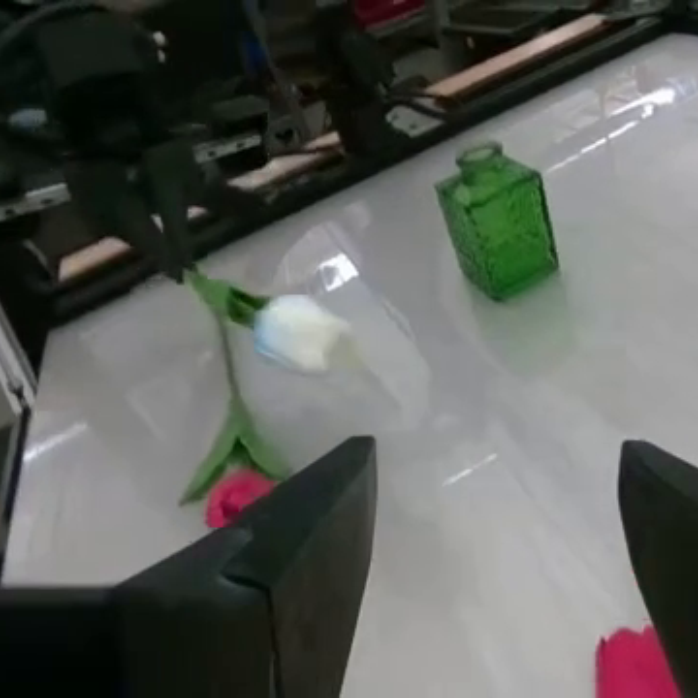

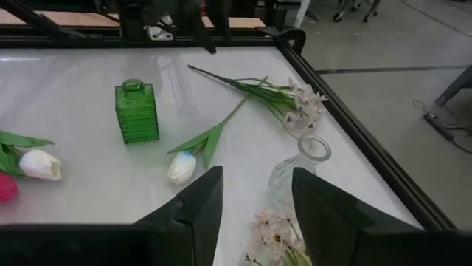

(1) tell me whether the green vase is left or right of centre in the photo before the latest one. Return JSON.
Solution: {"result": "right"}
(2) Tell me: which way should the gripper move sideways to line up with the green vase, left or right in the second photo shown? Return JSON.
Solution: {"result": "left"}
